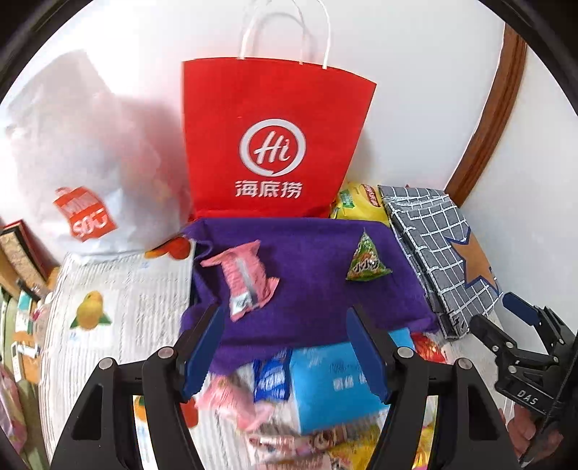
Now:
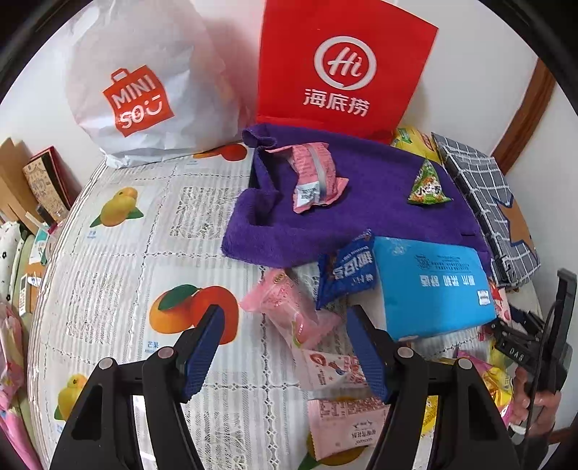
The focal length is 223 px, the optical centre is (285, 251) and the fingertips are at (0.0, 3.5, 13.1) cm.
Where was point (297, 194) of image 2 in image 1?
[232, 303]
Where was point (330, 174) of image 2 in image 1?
[259, 282]
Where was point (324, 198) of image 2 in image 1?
[257, 302]
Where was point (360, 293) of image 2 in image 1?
[278, 403]
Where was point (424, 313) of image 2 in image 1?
[336, 412]
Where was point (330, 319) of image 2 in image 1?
[266, 408]
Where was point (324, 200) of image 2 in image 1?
[257, 303]
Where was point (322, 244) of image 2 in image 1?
[257, 347]
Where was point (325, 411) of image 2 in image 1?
out of view
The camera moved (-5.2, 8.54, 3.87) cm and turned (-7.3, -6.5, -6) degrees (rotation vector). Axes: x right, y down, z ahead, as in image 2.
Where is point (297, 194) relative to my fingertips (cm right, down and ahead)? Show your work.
Match in image 1: (232, 303)
Lens distortion: small
With the camera's turn undone = (232, 303) rotated by (7.3, 6.5, 6) degrees = (255, 269)
Shift in y = 269 - 194 = 75 px
Pixels from centre = 269 - 251 = 18 px
Depth = (focal length * move down - pixels from centre * move ahead) / shift = (223 * 8.54 - 18 * 3.87) / 75 = (1904.42 - 69.66) / 75 = 1834.76 / 75 = 24.5 cm
Right of the camera: about 1.4 cm
Down from the camera: about -6.4 cm
From the fingertips = (right, down, depth) - fingertips = (1.4, -6.4, 24.5) - (0.0, 3.5, 13.1) = (1.4, -9.9, 11.4) cm
If I closed now, would that point be between the fingertips? no
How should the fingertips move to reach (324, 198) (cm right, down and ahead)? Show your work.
Match in image 1: (257, 302)
Lens distortion: small
With the camera's turn undone = (257, 302) rotated by (7.3, 6.5, 6) degrees = (279, 271)
Shift in y = 271 - 198 = 73 px
Pixels from centre = 271 - 251 = 20 px
Depth = (focal length * move down - pixels from centre * move ahead) / shift = (223 * 8.54 - 20 * 3.87) / 73 = (1904.42 - 77.4) / 73 = 1827.02 / 73 = 25.0 cm
Right of the camera: about 4.5 cm
Down from the camera: about -6.1 cm
From the fingertips = (right, down, depth) - fingertips = (4.5, -6.1, 25.0) - (0.0, 3.5, 13.1) = (4.5, -9.6, 11.9) cm
If I closed now, would that point be between the fingertips? no
